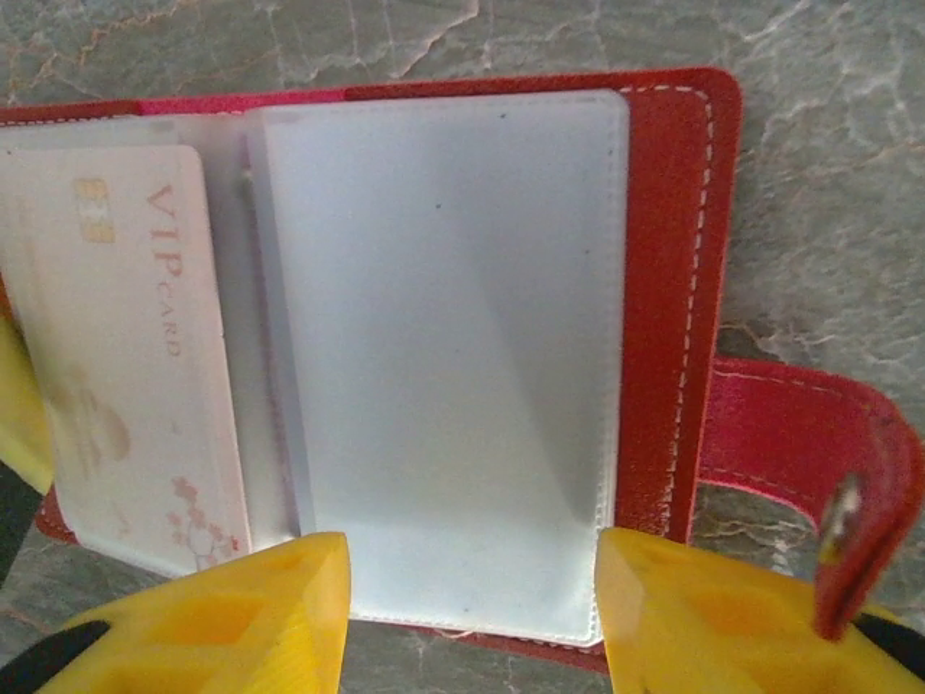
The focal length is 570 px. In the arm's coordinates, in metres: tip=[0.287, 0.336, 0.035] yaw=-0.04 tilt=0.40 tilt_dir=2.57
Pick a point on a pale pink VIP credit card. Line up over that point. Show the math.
Pale pink VIP credit card: at (107, 266)
Spot straight below the gripper: (482, 534)
Gap right in the picture: about -0.071 m
Gap up in the picture: about 0.045 m
Picture right, in the arm's axes = (cos(yaw), sin(yaw)) = (cos(-0.04), sin(-0.04)) = (0.999, -0.040)
Picture up, in the arm's axes = (-sin(yaw), cos(yaw)) = (0.040, 0.999)
Move = gap right * picture right + gap up * picture up = -0.071 * (0.999, -0.040) + 0.045 * (0.040, 0.999) = (-0.069, 0.048) m
New position = tip + move = (0.287, 0.336) + (-0.069, 0.048) = (0.218, 0.384) m
Distance to move = sqrt((-0.069)^2 + 0.048^2) = 0.084 m
Lined up to begin with (within 0.02 m)? 0.084 >= 0.02, so no
